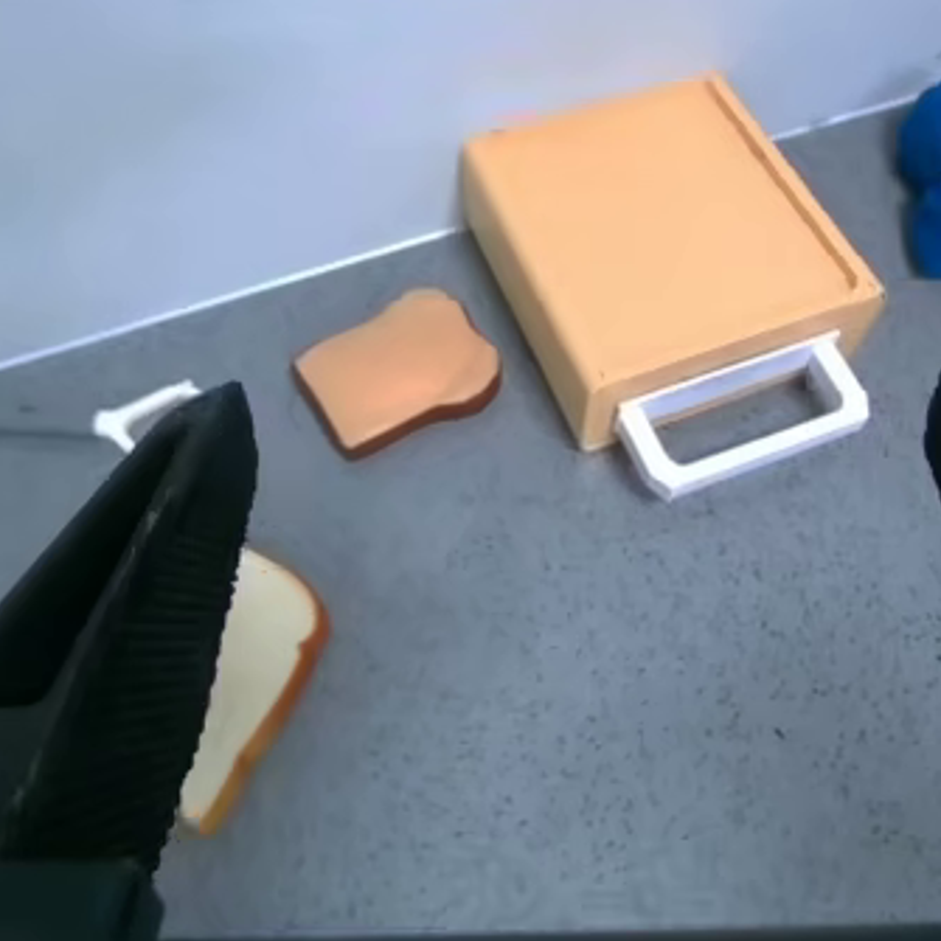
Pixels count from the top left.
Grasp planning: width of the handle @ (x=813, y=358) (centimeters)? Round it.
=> ~6 cm
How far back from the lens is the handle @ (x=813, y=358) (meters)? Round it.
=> ~0.56 m
